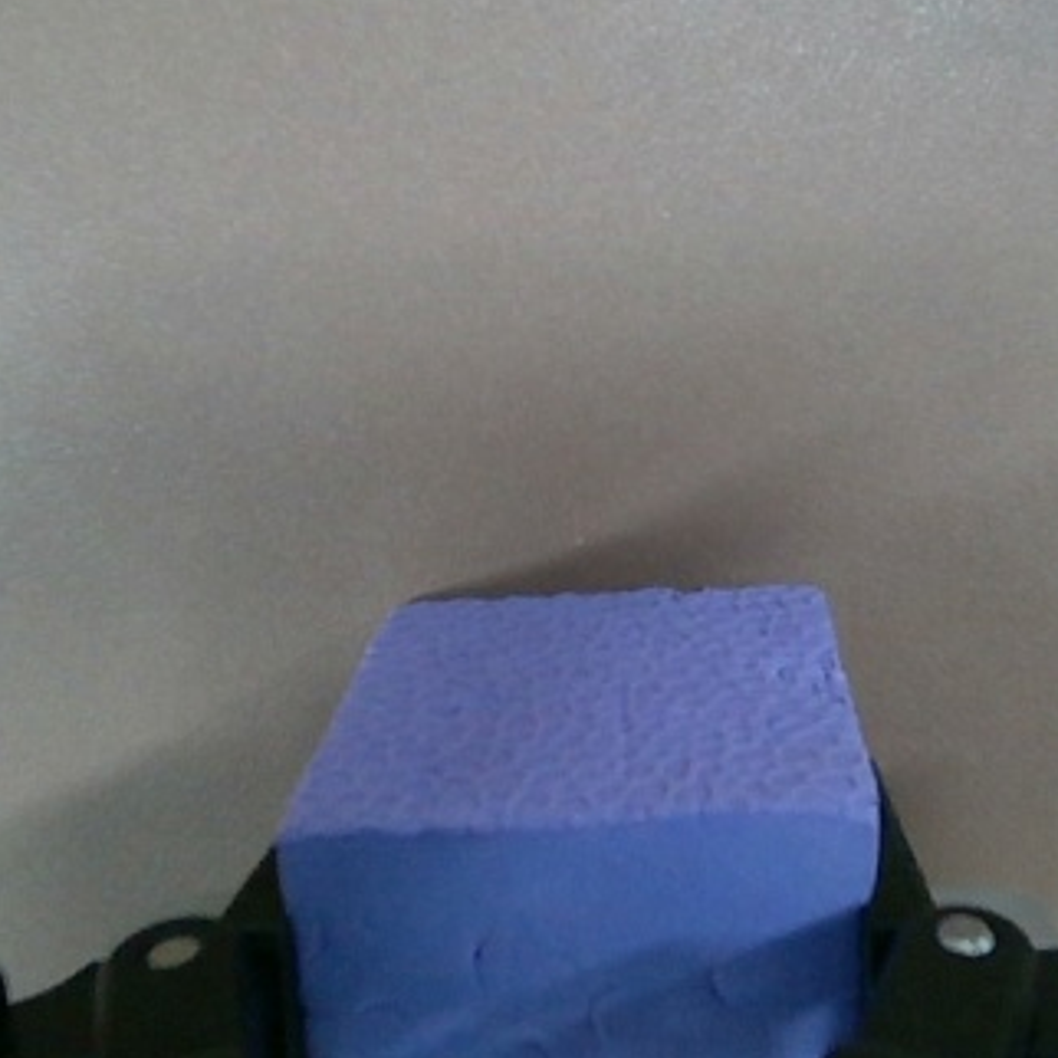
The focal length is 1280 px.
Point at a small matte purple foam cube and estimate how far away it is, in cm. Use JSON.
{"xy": [583, 832], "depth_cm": 11.7}
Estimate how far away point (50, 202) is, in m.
0.17
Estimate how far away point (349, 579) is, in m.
0.17
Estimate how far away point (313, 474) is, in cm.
17.1
